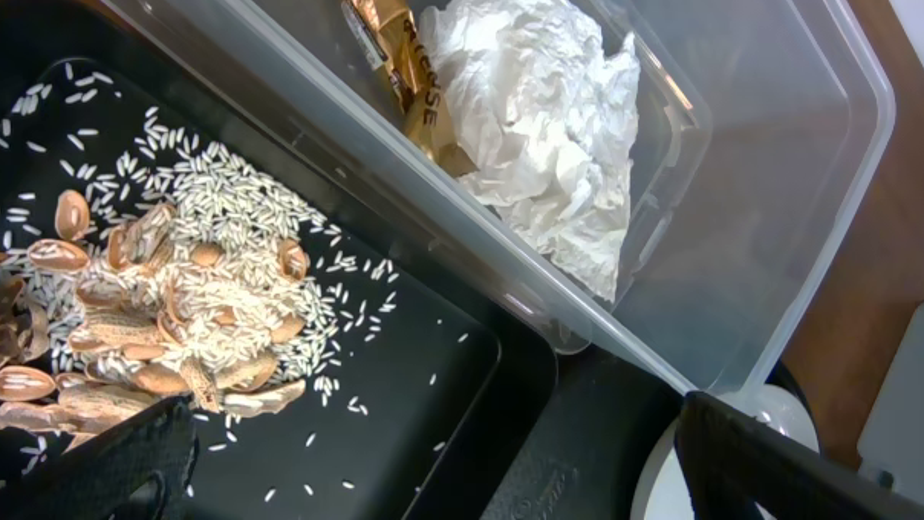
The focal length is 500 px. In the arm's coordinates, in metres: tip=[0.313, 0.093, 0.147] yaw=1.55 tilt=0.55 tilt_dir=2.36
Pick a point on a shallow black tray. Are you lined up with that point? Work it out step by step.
Shallow black tray: at (32, 31)
Where the gripper would land: (310, 295)
Error right in the image ≈ -0.099 m
Error up in the image ≈ 0.103 m
Image right, in the arm's axes = (cos(yaw), sin(yaw)) = (cos(1.55), sin(1.55)) = (0.021, 1.000)
Image up, in the arm's axes = (-sin(yaw), cos(yaw)) = (-1.000, 0.021)
Move = error right × image right + error up × image up = -0.099 × (0.021, 1.000) + 0.103 × (-1.000, 0.021) = (-0.105, -0.097) m
New position = tip + move = (0.313, 0.093) + (-0.105, -0.097) = (0.208, -0.004) m
Distance to move = √((-0.105)² + (-0.097)²) = 0.143 m
Lined up (within 0.02 m)? 0.143 ≥ 0.02, so no
